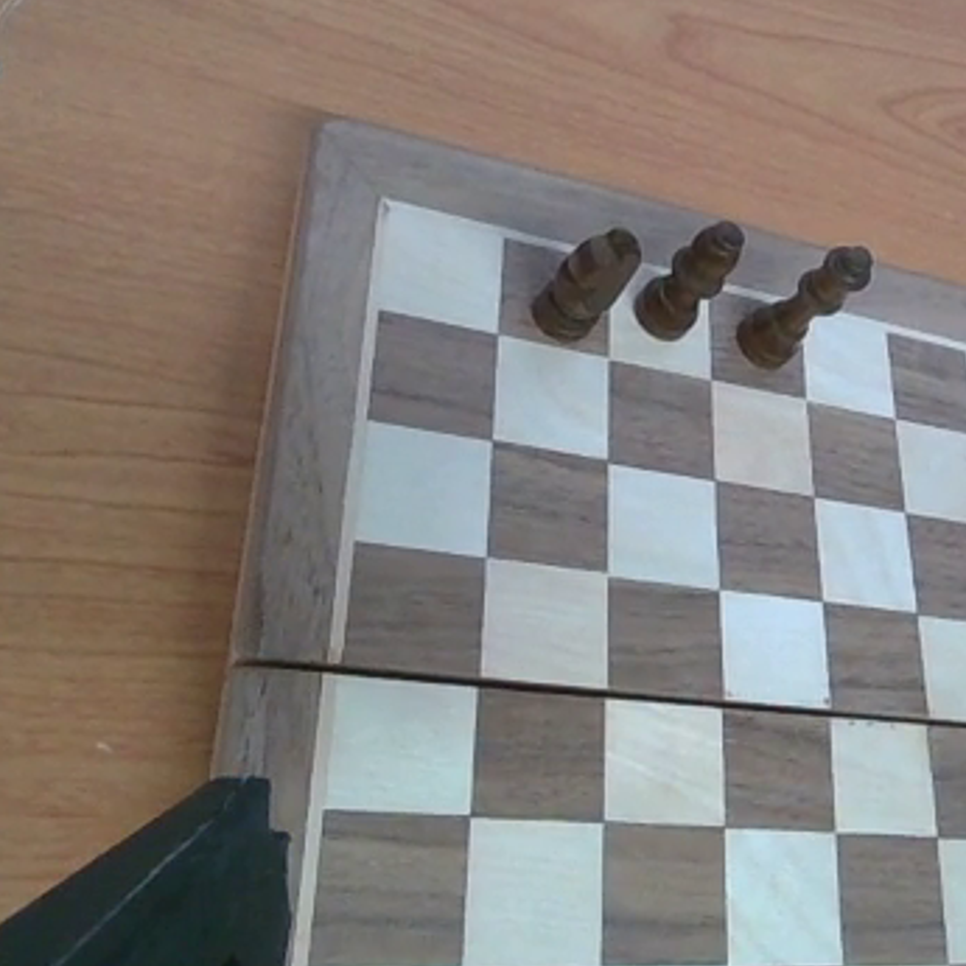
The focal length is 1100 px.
Is the gripper pointing at the dark pawn at (670, 301) tightly enough, meaning within 3 centimetres? Reply YES or NO. YES
Would the hand remain short of the checked wooden board at (656, 656) following a 30 centimetres forward move along its axis? Reply YES or NO. NO
Gripper aimed at the checked wooden board at (656, 656), within 4 centimetres? Reply YES or NO. NO
